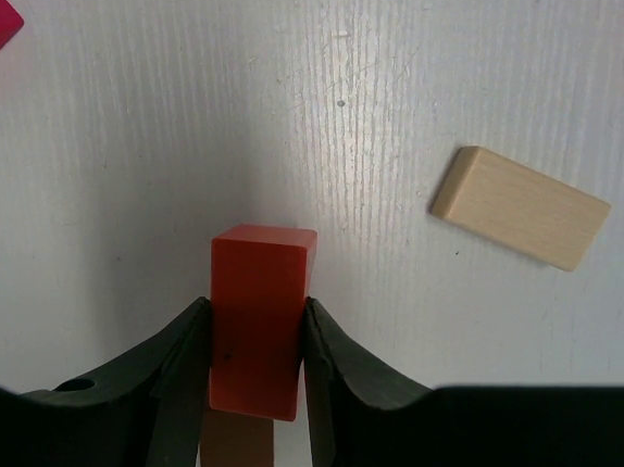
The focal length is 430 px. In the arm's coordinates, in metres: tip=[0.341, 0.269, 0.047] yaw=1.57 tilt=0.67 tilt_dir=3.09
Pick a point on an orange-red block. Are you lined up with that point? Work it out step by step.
Orange-red block: at (260, 263)
Going straight down, the gripper lands at: (258, 306)
Offset right in the image: about 0.001 m
Offset up in the image: about 0.020 m
Image right, in the arm's axes = (cos(yaw), sin(yaw)) = (cos(1.57), sin(1.57)) = (0.001, 1.000)
Image up, in the arm's axes = (-sin(yaw), cos(yaw)) = (-1.000, 0.001)
Move = offset right * image right + offset up * image up = 0.001 * (0.001, 1.000) + 0.020 * (-1.000, 0.001) = (-0.020, 0.001) m
New position = tip + move = (0.341, 0.269) + (-0.020, 0.001) = (0.321, 0.270) m
Length of the move = sqrt((-0.020)^2 + 0.001^2) = 0.02002 m
Lined up (within 0.02 m)? 0.02002 >= 0.02, so no
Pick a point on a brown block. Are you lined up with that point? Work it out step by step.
Brown block: at (495, 198)
Going straight down, the gripper lands at: (258, 306)
Offset right in the image: about 0.089 m
Offset up in the image: about 0.037 m
Image right, in the arm's axes = (cos(yaw), sin(yaw)) = (cos(1.57), sin(1.57)) = (0.001, 1.000)
Image up, in the arm's axes = (-sin(yaw), cos(yaw)) = (-1.000, 0.001)
Move = offset right * image right + offset up * image up = 0.089 * (0.001, 1.000) + 0.037 * (-1.000, 0.001) = (-0.037, 0.089) m
New position = tip + move = (0.341, 0.269) + (-0.037, 0.089) = (0.304, 0.358) m
Length of the move = sqrt((-0.037)^2 + 0.089^2) = 0.096 m
Lined up (within 0.02 m)? 0.096 >= 0.02, so no
